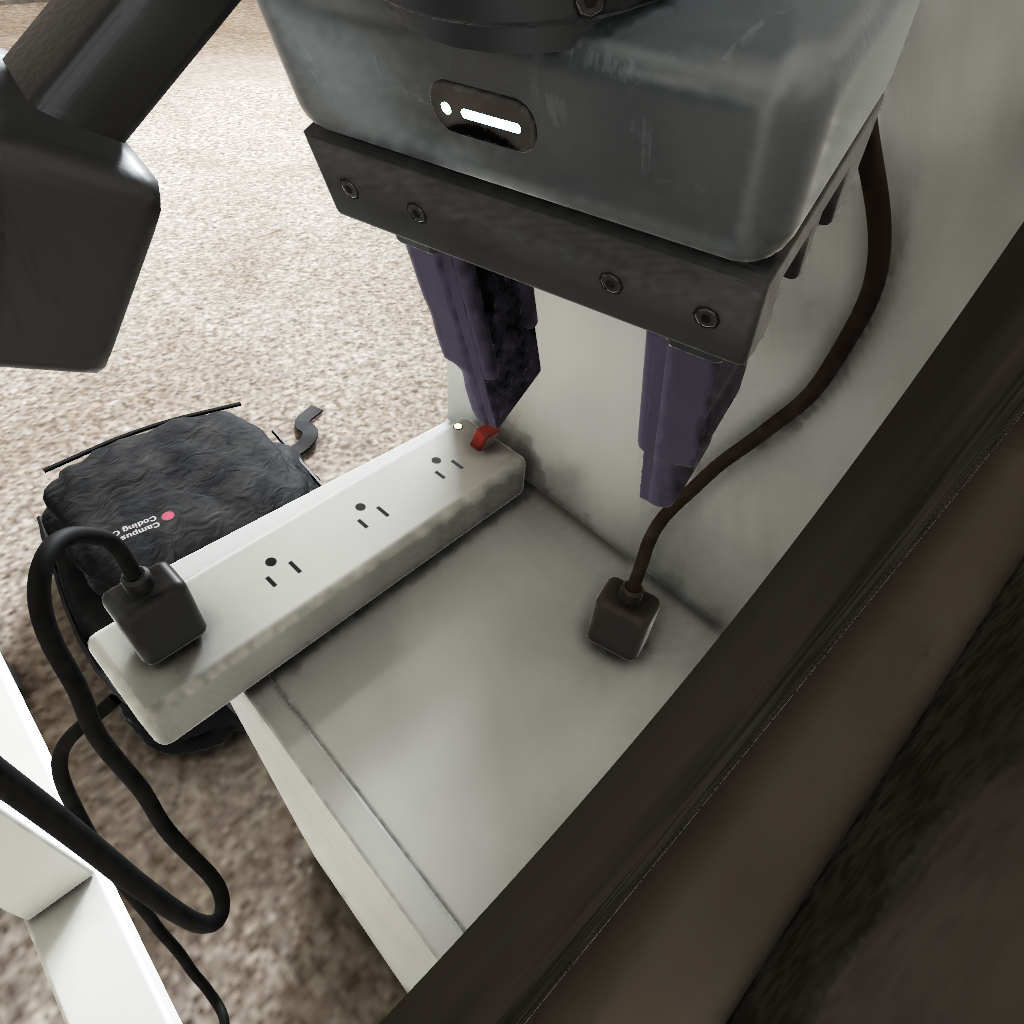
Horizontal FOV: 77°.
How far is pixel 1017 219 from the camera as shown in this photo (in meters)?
0.161

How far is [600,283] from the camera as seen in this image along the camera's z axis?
4.49 inches

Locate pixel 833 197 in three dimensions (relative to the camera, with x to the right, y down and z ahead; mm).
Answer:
(59, -58, 119)

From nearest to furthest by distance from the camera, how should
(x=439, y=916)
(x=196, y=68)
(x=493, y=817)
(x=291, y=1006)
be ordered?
1. (x=439, y=916)
2. (x=493, y=817)
3. (x=291, y=1006)
4. (x=196, y=68)

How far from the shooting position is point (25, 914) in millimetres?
487

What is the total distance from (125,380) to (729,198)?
1.255m

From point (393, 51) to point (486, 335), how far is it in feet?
0.268

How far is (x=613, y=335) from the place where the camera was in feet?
0.905

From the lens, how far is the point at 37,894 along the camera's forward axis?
483mm

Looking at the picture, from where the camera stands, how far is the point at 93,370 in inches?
2.84

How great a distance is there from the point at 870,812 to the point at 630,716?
52.4cm

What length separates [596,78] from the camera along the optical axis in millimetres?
82

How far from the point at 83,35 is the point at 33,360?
0.100 feet

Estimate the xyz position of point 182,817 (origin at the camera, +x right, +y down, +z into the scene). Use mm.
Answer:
(-330, 306, 646)

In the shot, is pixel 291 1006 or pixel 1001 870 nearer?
pixel 1001 870

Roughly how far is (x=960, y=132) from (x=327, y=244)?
1543mm

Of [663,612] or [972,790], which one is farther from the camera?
[972,790]

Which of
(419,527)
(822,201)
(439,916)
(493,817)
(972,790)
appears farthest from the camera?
(972,790)

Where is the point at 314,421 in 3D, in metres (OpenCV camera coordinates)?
(-0.328, -0.150, 1.072)

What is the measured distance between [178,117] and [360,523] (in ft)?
7.637

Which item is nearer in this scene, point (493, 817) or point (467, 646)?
point (493, 817)

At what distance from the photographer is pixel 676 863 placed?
0.647m

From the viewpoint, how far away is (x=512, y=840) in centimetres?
24.5
